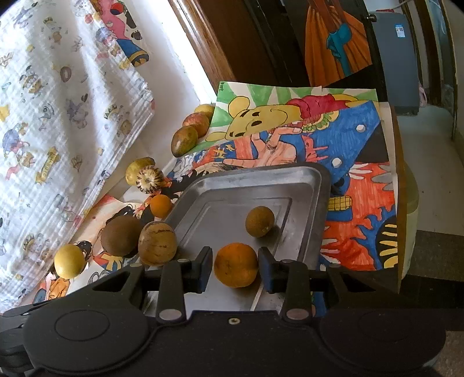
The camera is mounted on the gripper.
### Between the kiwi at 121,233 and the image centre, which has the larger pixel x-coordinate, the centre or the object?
The centre.

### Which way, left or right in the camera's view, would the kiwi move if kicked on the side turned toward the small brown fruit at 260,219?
Left.

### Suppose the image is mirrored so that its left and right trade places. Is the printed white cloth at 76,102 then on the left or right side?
Right.

